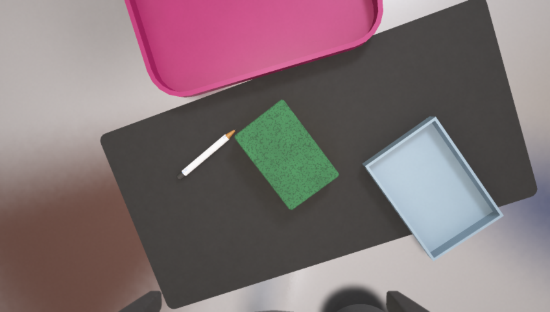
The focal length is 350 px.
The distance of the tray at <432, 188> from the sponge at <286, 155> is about 7.3in.
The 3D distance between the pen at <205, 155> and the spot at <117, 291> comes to 8.7in.
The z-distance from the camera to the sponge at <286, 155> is 15.8in.
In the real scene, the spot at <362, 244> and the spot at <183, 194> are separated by 9.2in, point to point.
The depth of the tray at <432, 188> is 16.9in.
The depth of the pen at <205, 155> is 17.0in.
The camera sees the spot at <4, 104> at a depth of 17.4in.
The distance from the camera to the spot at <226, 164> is 17.3in.
